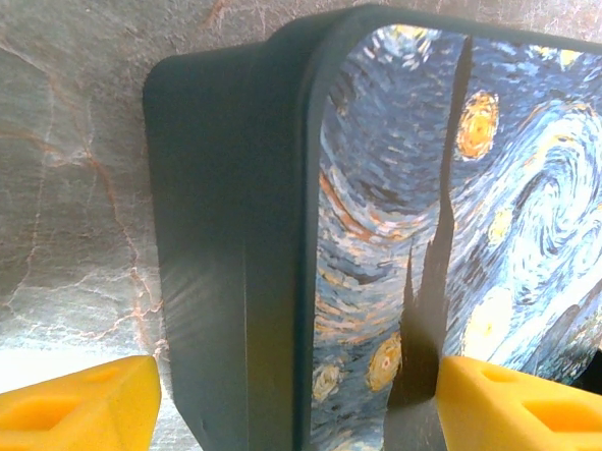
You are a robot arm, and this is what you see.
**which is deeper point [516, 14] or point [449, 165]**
point [516, 14]

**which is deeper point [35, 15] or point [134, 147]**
point [134, 147]

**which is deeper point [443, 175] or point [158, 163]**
point [158, 163]

